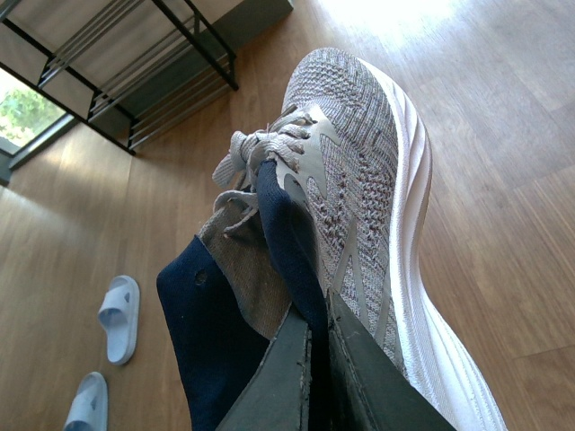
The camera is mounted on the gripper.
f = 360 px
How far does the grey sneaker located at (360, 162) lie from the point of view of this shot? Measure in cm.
14.9
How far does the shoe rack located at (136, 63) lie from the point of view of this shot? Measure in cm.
117.2
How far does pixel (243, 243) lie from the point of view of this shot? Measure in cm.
12.5
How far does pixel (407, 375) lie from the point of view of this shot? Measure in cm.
10.9
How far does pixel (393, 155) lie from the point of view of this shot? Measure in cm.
15.1
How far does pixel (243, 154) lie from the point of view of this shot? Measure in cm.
13.3
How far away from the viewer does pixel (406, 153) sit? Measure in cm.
14.6
